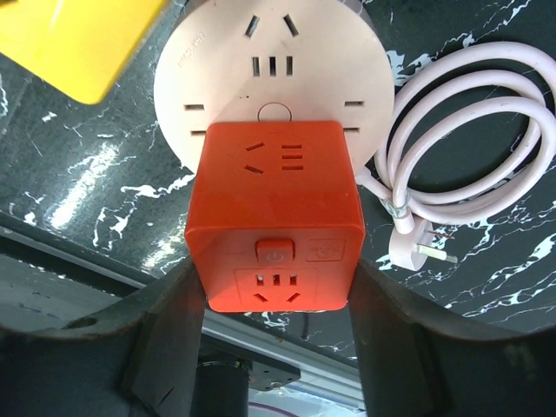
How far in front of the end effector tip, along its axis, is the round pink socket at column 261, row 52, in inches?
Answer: 1.5 in
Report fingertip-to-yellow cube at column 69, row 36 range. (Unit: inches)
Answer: 4.2 in
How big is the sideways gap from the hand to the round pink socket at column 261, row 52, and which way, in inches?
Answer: left by 0.2 in
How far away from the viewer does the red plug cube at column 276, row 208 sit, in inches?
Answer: 4.1 in
